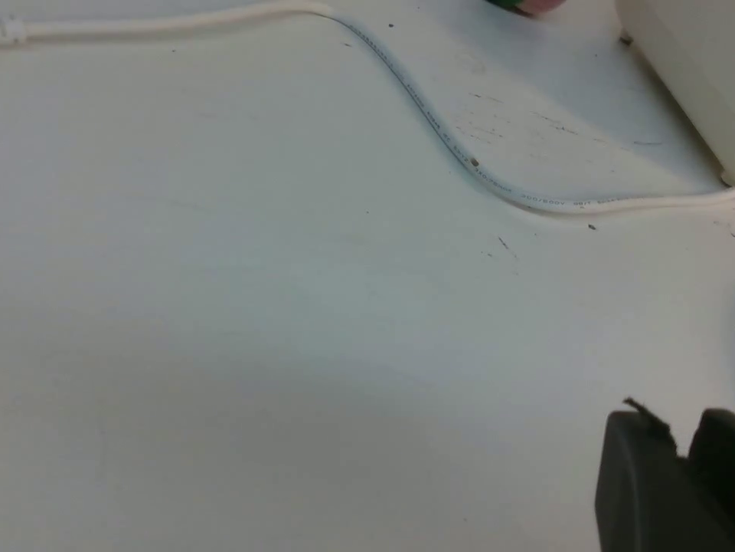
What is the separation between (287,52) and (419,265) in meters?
0.148

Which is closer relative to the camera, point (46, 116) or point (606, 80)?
point (46, 116)

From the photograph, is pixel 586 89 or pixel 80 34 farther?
pixel 586 89

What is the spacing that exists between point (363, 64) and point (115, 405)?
0.783 ft

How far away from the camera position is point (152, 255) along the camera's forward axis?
0.243 meters

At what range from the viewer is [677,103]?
17.85 inches

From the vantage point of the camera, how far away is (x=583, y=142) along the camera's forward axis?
0.396 metres

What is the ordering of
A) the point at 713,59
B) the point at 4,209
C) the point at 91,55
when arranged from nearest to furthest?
the point at 4,209 < the point at 91,55 < the point at 713,59

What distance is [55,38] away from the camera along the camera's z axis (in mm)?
307

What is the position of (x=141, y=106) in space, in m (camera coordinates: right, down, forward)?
(-0.093, -0.070, 0.293)

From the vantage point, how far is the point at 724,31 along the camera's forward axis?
405mm

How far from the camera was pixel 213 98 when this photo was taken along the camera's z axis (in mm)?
313

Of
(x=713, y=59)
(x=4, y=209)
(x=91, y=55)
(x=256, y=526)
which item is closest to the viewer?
(x=256, y=526)

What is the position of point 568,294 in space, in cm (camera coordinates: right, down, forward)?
(8.8, 0.8, 30.0)

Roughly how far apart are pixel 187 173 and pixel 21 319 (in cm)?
8.8

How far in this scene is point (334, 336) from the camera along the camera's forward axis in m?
0.244

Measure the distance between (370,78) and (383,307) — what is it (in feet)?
0.518

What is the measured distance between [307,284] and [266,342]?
1.27 inches

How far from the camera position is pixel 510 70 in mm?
429

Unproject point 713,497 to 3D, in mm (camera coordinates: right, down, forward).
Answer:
(50, 32, 97)

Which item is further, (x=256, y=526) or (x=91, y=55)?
(x=91, y=55)

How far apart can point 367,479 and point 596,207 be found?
20.8 centimetres

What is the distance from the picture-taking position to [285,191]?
0.287m
